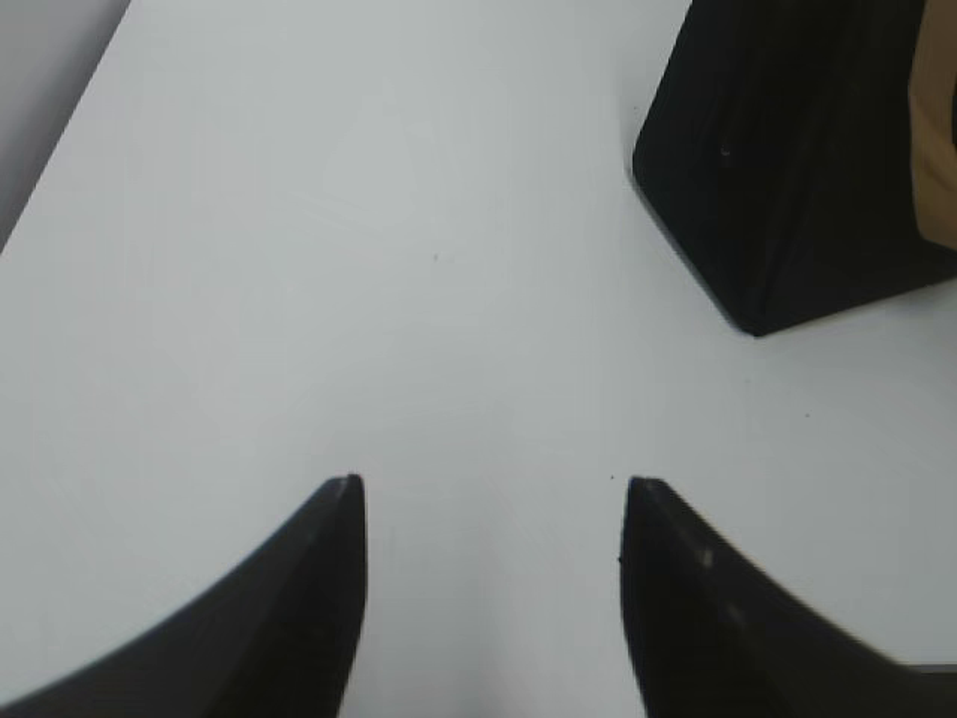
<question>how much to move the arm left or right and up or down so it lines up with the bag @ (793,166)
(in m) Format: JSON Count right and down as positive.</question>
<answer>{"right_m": 0.134, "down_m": -0.029}</answer>
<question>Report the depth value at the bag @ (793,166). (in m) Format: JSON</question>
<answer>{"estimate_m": 0.329}</answer>
